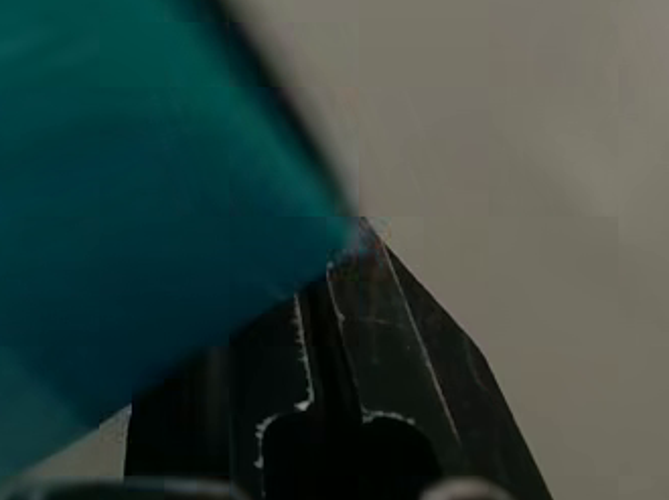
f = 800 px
Input: How far away does the point at 130,399 sit from the point where this was shot? Report lengths in inches. Number only.
Output: 2.7
Input: I want to know how far the point at 367,294 is from the camera. Report lengths in inches. Number only.
Output: 2.9
Input: At what distance from the camera does the point at 351,286 appear? Report lengths in inches. Number only.
Output: 2.9
Input: What is the depth value of the point at 315,302? Report lengths in inches. Number only.
Output: 2.8
